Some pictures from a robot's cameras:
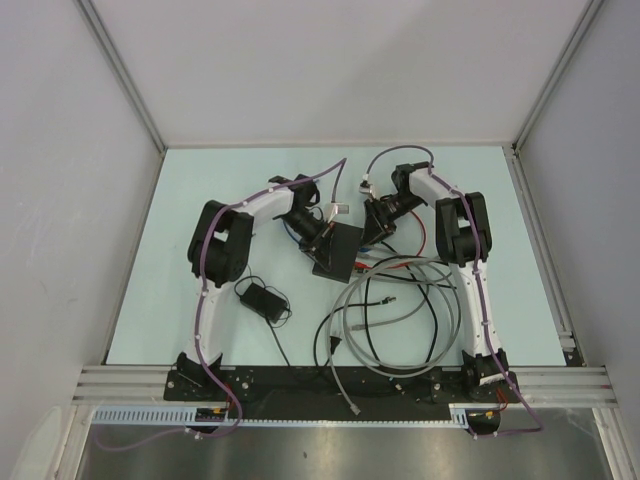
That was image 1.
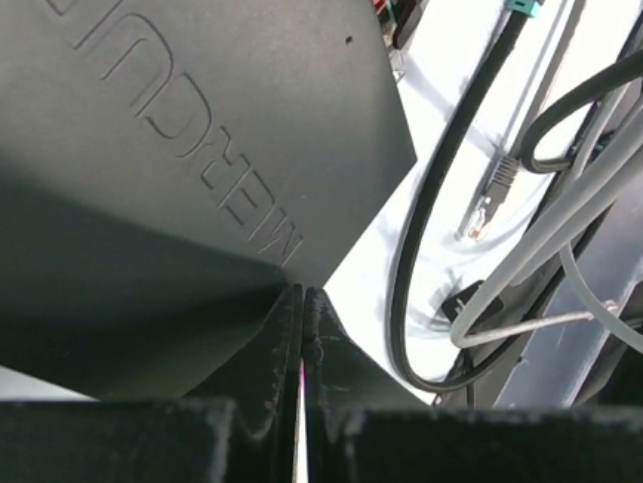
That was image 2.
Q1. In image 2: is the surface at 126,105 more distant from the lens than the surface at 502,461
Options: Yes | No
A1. Yes

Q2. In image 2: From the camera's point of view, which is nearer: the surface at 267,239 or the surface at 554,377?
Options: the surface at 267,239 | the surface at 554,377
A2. the surface at 267,239

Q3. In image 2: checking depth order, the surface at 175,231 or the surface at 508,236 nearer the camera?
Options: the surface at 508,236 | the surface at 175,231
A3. the surface at 175,231

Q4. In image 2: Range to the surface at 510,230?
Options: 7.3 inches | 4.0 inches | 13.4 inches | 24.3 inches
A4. 13.4 inches

